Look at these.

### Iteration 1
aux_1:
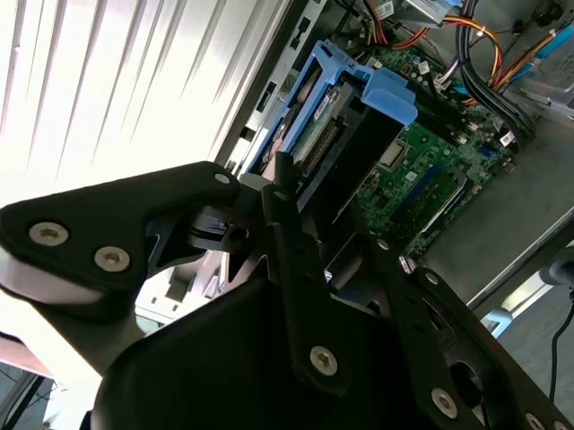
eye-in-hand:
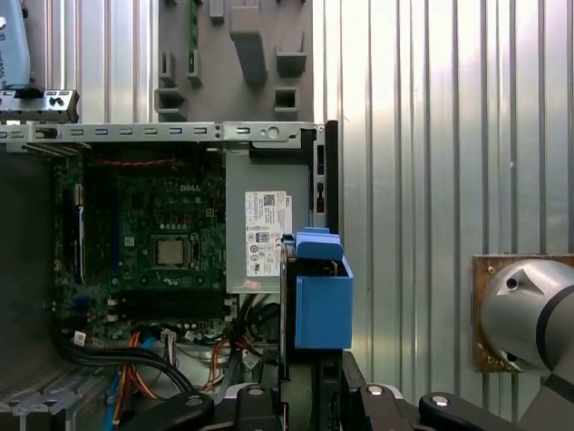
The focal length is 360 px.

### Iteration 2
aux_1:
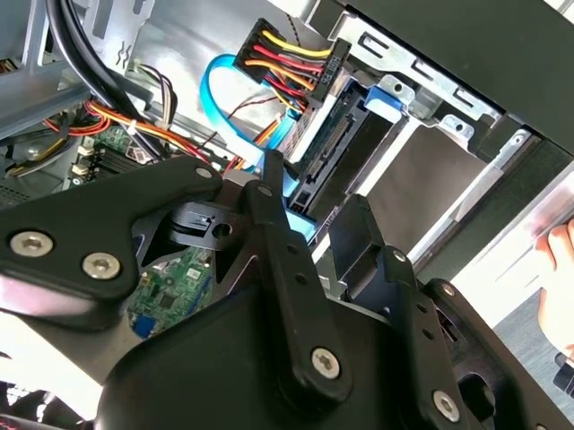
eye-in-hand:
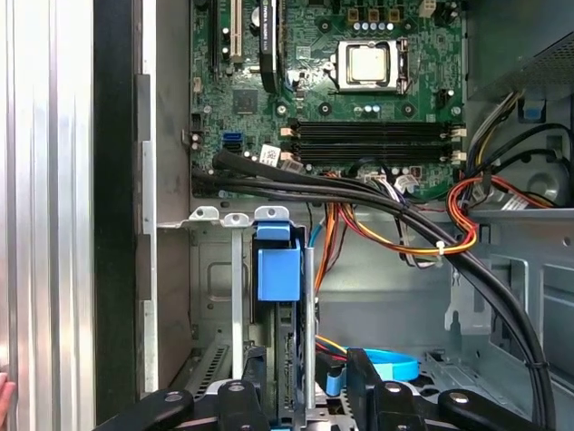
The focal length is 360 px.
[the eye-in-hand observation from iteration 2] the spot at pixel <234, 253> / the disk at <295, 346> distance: 2.3 inches
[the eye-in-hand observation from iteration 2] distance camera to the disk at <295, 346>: 7.4 inches
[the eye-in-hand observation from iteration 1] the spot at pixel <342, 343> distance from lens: 4.9 inches
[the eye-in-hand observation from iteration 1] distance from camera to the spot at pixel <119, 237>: 18.4 inches
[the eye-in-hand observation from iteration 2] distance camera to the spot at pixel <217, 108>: 12.6 inches
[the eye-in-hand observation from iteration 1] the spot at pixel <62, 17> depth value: 19.2 inches
